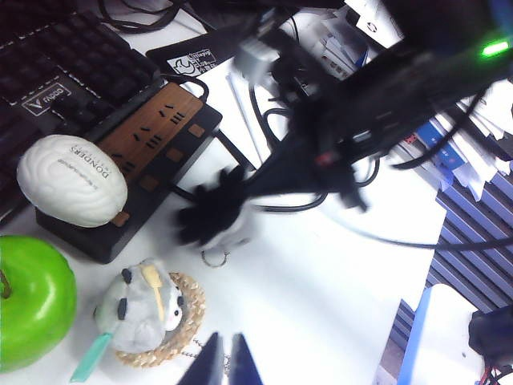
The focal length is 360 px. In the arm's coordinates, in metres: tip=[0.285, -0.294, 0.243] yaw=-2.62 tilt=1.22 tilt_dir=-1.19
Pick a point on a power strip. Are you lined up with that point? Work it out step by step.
Power strip: at (154, 147)
Where the gripper would land if lowered vertically: below the picture
Error right in the picture ≈ -0.038 m
Error up in the picture ≈ 0.220 m
Picture right, in the arm's axes = (cos(yaw), sin(yaw)) = (cos(-2.62), sin(-2.62)) = (-0.867, -0.498)
Picture up, in the arm's axes = (-sin(yaw), cos(yaw)) = (0.498, -0.867)
Move = error right * picture right + error up * picture up = -0.038 * (-0.867, -0.498) + 0.220 * (0.498, -0.867) = (0.143, -0.172) m
Goal = tip + move = (0.285, -0.294) + (0.143, -0.172) = (0.428, -0.466) m
Length of the move = sqrt(0.143^2 + (-0.172)^2) = 0.224 m
Lined up (within 0.02 m)? 0.224 >= 0.02, so no
